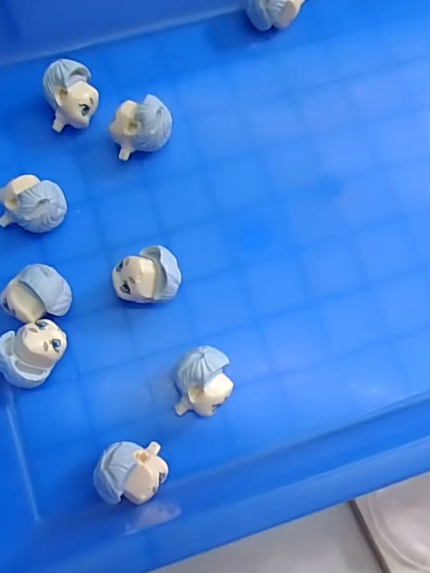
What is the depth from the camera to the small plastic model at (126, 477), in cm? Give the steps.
Edges: (93, 472), (168, 472)
Real size parallel to the image plane ~ 3.0 cm
Apparent size = 168 - 93 = 75 px
Focal length ~ 480 px
Depth = focal length * real size / apparent size = 480 * 3.0 / 75 = 19.2 cm
